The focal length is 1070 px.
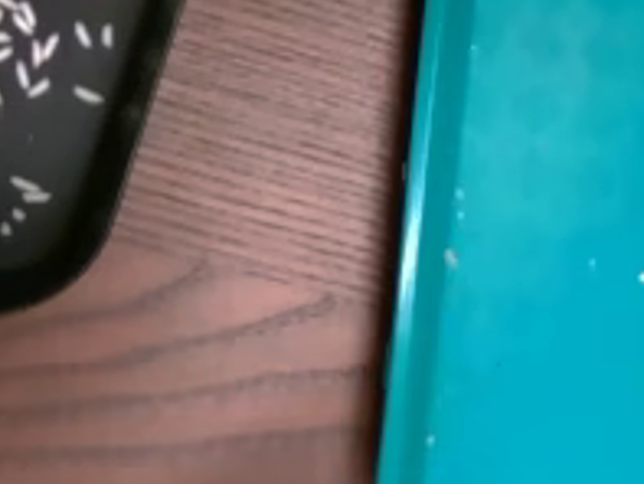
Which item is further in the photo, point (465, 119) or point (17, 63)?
point (465, 119)

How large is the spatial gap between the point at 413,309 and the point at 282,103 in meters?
0.061

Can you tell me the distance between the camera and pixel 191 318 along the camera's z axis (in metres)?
0.264

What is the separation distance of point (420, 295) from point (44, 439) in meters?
0.093

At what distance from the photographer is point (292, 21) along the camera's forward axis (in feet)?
0.884

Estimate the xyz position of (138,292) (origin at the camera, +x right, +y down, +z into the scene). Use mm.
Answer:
(-42, 11, 262)

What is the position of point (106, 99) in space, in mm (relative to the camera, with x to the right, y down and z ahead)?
(-51, -34, 258)

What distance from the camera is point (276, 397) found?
0.267m

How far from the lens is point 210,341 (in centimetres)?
26.4

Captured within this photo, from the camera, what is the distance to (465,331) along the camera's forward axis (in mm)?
274

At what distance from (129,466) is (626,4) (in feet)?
0.575

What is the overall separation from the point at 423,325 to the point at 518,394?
3.3 cm

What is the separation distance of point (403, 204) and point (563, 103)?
0.183 feet

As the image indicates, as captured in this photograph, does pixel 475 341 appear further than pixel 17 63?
Yes

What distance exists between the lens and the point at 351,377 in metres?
0.270

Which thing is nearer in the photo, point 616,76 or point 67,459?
point 67,459

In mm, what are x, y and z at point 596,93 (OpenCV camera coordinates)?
(75, -41, 282)

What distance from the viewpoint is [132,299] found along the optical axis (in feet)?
0.857

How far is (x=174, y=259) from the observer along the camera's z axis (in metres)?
0.263

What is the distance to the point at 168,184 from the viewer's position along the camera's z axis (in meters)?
0.263

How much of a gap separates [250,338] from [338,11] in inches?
3.35
